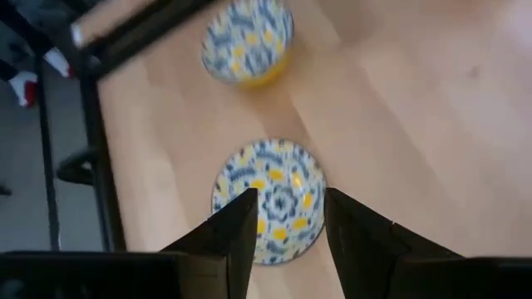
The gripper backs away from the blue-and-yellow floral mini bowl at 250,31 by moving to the right.
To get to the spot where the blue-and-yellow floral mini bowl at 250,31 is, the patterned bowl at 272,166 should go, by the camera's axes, 3 cm left, 18 cm up and 7 cm forward.
